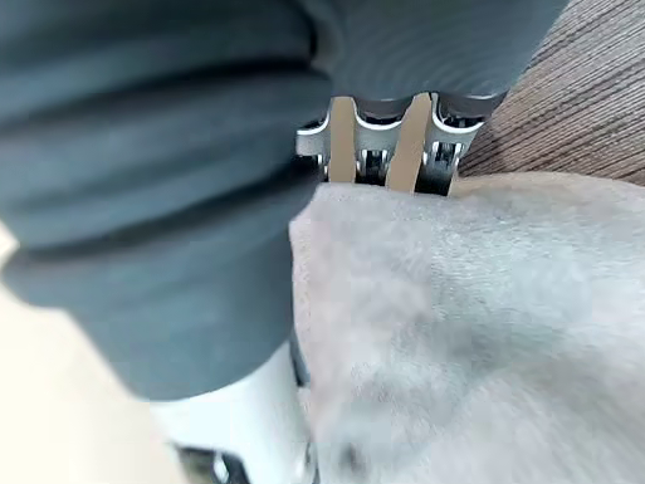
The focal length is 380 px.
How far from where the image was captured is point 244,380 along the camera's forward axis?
0.077 meters

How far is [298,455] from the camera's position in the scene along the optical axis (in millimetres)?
96

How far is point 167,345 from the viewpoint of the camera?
65 mm

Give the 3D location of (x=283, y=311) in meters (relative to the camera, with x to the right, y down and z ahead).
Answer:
(-0.008, 0.014, 0.075)

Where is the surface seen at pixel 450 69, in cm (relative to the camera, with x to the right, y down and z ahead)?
(2.7, -3.7, 7.9)

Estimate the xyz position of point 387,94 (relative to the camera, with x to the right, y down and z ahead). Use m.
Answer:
(0.015, -0.035, 0.089)

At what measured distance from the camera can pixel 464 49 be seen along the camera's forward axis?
0.073 metres

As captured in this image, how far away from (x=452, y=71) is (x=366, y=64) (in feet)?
0.064

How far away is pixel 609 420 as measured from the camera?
85 millimetres

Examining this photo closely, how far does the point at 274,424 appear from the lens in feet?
0.286

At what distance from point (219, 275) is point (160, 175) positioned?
0.72 inches

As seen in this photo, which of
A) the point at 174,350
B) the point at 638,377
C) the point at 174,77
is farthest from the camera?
the point at 638,377

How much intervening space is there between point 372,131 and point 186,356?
93 mm

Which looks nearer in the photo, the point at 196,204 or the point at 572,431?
the point at 196,204

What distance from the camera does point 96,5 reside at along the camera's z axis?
0.039 m

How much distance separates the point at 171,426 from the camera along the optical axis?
0.082 m

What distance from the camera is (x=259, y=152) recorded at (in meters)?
0.059

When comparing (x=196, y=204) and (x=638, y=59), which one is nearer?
(x=196, y=204)

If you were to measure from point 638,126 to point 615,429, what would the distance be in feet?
1.156

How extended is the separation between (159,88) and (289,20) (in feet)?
0.067

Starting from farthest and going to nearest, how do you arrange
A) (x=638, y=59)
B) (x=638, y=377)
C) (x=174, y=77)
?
1. (x=638, y=59)
2. (x=638, y=377)
3. (x=174, y=77)

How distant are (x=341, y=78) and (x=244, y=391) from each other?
67 millimetres
